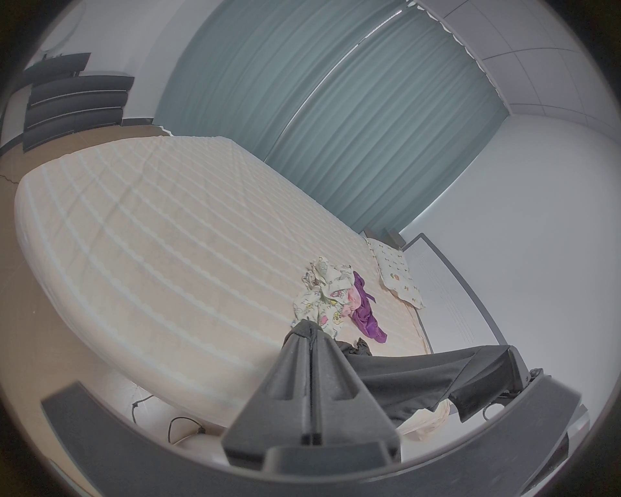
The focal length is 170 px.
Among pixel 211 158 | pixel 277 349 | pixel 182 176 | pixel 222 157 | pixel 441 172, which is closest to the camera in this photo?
pixel 277 349

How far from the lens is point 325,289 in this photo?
1.720 feet

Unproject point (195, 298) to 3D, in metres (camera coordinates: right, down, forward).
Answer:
(-0.249, 0.110, 0.315)

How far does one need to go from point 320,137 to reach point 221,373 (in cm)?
176.1

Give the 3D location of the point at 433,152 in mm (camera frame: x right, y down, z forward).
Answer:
(1287, -986, 1340)

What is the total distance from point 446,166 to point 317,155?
140.3cm

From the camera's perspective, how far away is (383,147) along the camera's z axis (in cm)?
140.0

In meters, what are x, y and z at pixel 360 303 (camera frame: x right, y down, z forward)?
(0.190, 0.205, 0.591)

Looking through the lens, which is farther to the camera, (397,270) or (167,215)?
(397,270)

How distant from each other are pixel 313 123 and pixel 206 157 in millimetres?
1087

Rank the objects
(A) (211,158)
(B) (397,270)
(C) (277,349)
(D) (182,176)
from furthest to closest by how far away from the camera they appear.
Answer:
(B) (397,270)
(A) (211,158)
(D) (182,176)
(C) (277,349)

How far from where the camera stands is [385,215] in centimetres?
179.9

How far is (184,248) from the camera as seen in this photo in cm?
37.1

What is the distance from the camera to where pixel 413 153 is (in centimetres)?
138.8

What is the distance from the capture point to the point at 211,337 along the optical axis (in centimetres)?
28.4

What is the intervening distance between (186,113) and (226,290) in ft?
7.32

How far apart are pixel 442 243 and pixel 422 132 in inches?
43.52

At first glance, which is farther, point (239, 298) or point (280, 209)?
point (280, 209)

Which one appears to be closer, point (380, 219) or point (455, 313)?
point (455, 313)

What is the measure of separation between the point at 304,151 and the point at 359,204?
2.597 ft

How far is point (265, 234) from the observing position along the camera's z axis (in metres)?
0.64

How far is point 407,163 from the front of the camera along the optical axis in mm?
1450

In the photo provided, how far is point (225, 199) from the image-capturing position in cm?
62.3
